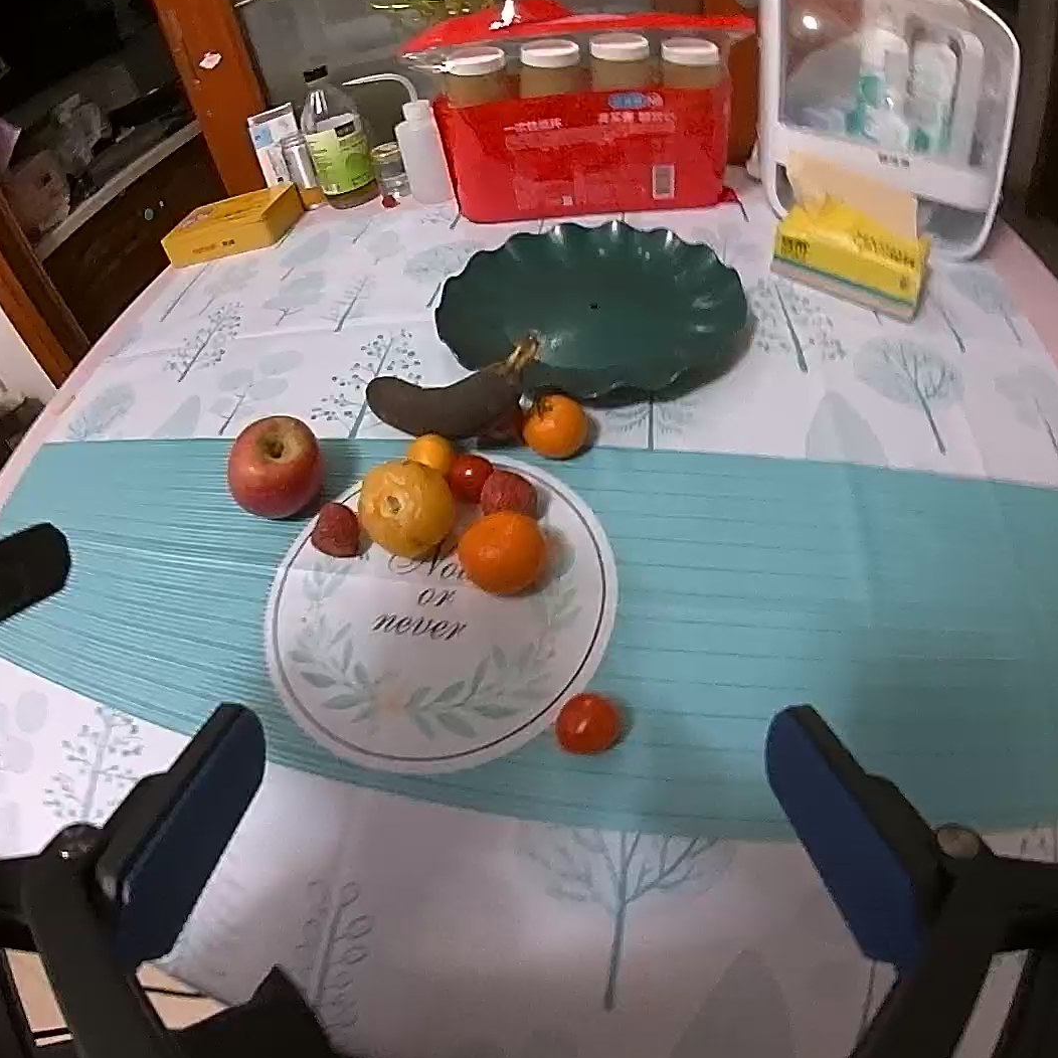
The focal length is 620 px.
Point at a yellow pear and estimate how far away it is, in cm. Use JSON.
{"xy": [405, 507], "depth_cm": 32.8}
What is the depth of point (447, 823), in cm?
26.8
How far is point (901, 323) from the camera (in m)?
0.431
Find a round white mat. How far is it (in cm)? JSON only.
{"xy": [403, 676], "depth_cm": 31.7}
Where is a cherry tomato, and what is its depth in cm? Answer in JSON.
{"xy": [586, 723], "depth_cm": 26.8}
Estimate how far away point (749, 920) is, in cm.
21.9
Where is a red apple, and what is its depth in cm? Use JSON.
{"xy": [275, 467], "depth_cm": 35.9}
